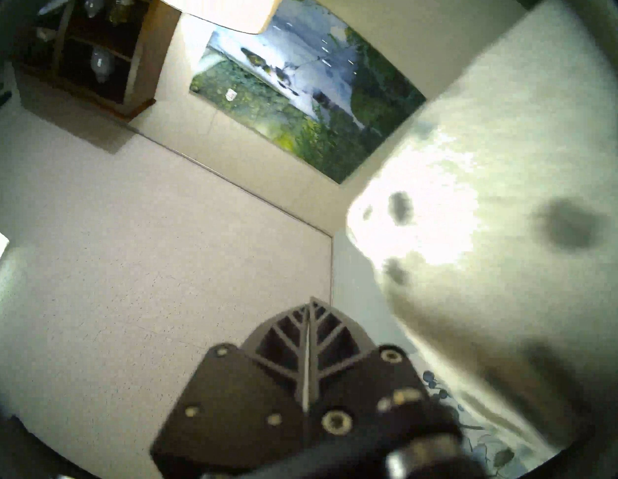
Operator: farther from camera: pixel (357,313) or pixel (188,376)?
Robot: Pixel (357,313) is the more distant one.
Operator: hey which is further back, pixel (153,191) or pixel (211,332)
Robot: Pixel (153,191) is further away.
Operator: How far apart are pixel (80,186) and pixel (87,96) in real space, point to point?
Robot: About 1.8 ft, straight-line.
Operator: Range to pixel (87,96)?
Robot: Maybe 3.5 ft.
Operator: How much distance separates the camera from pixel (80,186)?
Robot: I'd estimate 3.8 ft.
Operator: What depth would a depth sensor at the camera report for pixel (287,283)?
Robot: The camera is 5.6 ft from pixel (287,283).
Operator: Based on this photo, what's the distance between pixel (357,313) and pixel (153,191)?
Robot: Roughly 5.1 ft in a straight line.
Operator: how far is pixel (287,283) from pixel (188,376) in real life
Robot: Just about 2.8 ft.
